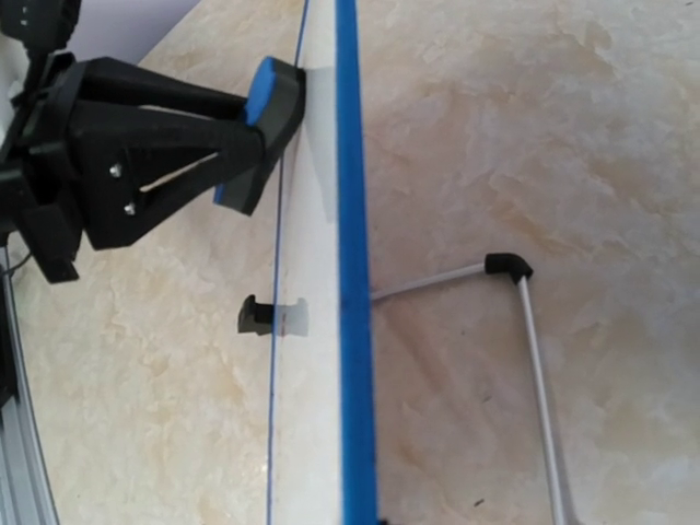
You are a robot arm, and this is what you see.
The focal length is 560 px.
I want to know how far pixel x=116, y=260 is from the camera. About 0.462 metres
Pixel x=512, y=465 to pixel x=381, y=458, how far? About 0.067 metres
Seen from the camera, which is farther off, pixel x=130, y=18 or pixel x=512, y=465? Pixel x=130, y=18
